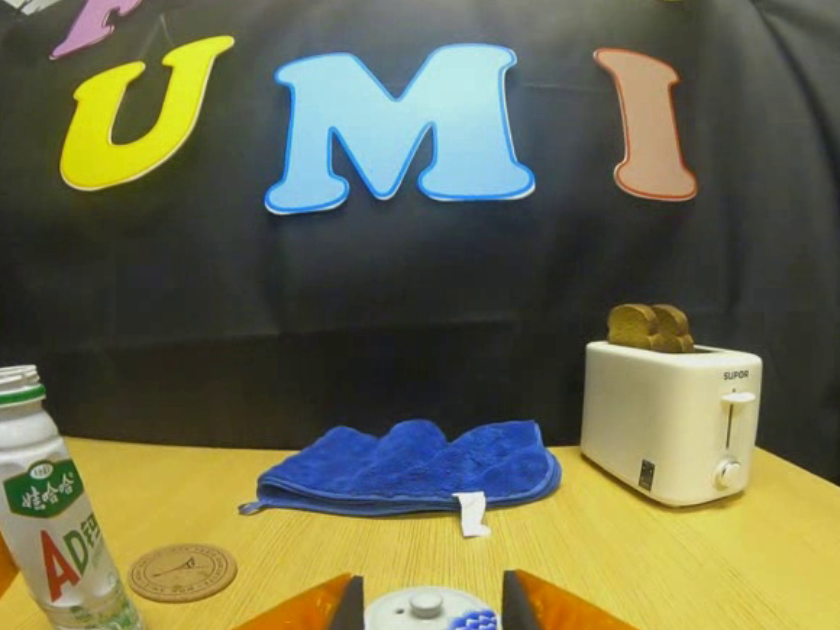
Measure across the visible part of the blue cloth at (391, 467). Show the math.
True size ~ 31.3 cm
Opposite edges: (262, 477), (553, 456)
Size in pixels = sqrt((553 - 262)**2 + (477 - 456)**2) = 292 px
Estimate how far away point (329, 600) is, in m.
0.124
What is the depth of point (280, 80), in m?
0.557
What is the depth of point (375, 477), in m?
0.438
